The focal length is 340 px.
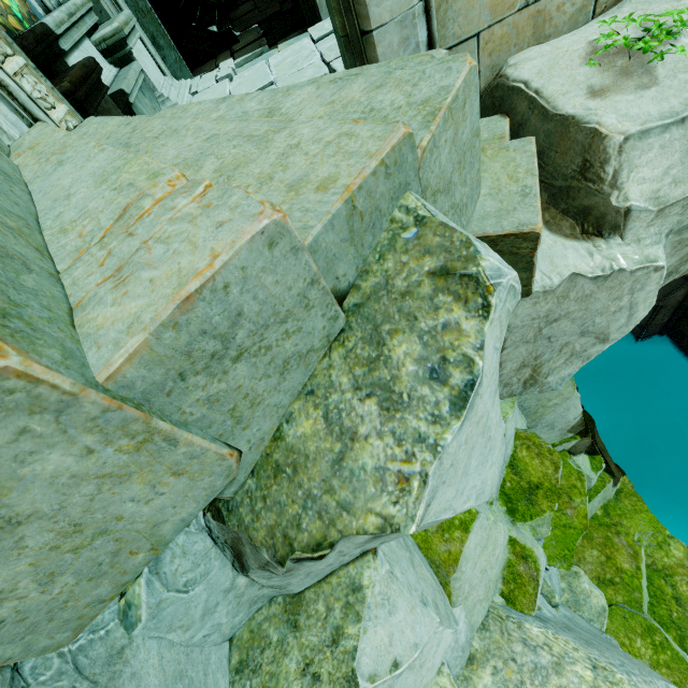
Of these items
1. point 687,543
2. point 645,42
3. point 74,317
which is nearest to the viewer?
point 74,317

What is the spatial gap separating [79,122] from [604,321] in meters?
5.43

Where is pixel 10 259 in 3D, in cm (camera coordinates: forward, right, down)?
(99, -96, -24)

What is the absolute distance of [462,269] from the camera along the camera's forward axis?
125 cm

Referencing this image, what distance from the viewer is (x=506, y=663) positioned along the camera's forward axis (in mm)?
4578

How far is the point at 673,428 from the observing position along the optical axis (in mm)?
12289

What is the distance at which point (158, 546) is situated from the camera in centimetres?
118

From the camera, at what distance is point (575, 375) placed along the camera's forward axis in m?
14.4

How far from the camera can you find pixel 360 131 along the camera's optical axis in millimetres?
1422

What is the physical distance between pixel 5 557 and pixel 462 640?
553 cm

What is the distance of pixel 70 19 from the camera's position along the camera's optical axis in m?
4.44

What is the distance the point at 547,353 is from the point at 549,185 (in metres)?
1.53

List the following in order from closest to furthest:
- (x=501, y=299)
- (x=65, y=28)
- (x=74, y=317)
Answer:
(x=74, y=317)
(x=501, y=299)
(x=65, y=28)

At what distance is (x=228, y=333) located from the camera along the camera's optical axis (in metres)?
0.99

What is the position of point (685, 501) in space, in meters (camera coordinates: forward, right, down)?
(11.23, 11.15, 5.14)

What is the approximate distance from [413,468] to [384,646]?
1417 millimetres

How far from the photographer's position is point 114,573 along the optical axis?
3.64 feet

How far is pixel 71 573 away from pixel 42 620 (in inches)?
7.3

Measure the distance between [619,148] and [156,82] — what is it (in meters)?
6.71

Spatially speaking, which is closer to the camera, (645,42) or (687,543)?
(645,42)

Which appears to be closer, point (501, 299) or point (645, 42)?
point (501, 299)

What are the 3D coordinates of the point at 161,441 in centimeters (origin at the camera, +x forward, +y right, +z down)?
(96, -51, 27)

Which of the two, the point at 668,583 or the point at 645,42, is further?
the point at 668,583
